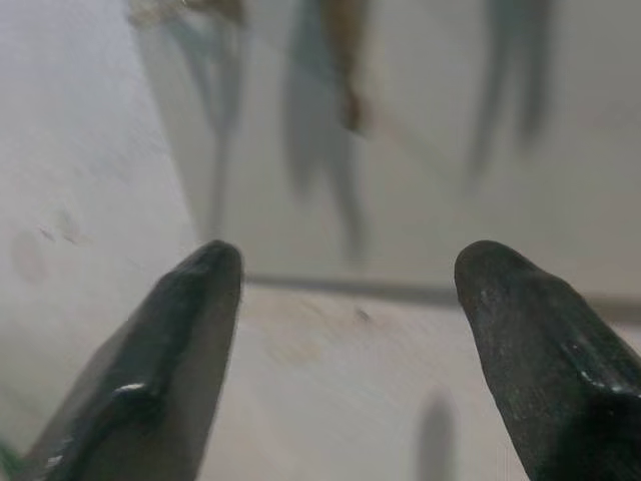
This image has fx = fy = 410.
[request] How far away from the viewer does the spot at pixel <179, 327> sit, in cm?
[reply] about 6.3 centimetres
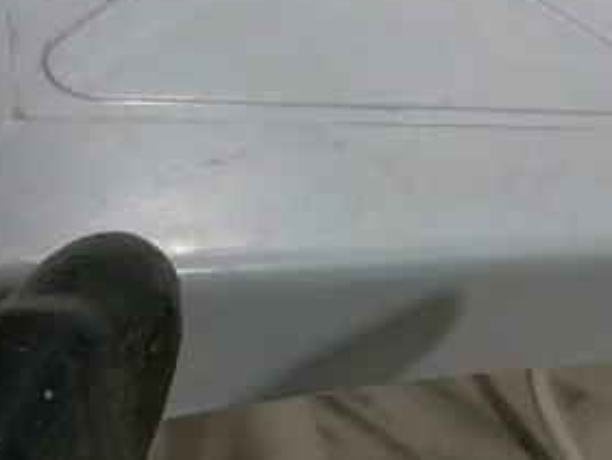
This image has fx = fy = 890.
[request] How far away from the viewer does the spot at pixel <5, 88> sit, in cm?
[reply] about 15.5 centimetres
